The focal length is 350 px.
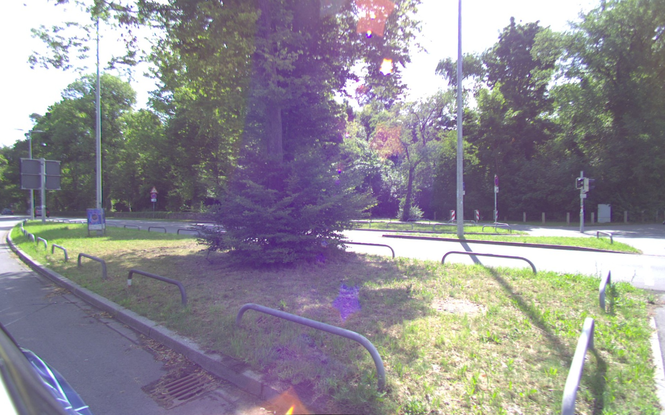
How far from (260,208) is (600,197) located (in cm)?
2960

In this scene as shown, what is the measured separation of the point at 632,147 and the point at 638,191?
4.00 metres

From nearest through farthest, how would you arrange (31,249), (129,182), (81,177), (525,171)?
(31,249) → (525,171) → (129,182) → (81,177)

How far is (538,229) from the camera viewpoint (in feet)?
72.5

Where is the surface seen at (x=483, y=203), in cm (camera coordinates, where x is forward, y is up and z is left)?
(3206, 21, -1451)

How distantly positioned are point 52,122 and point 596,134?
7104 centimetres

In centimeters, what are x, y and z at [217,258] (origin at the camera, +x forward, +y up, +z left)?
(805, -119, 256)

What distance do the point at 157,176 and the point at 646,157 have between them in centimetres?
4837

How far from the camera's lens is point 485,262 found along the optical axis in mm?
8051

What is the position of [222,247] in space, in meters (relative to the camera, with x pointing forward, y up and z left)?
(7.14, -0.84, 2.16)

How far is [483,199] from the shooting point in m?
31.8

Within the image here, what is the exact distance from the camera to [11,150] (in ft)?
233

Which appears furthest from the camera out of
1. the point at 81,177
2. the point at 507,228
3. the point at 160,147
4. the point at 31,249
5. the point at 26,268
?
the point at 81,177

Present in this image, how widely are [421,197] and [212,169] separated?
25.2 m

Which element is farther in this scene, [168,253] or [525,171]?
[525,171]

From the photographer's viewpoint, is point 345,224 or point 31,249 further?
point 31,249

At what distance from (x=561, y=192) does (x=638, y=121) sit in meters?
6.65

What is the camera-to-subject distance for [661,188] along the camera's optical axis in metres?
30.5

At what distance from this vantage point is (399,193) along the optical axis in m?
38.0

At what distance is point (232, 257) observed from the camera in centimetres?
787

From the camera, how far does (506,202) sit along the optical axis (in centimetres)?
3056

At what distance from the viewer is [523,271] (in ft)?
21.8

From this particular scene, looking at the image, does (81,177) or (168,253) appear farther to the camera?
(81,177)
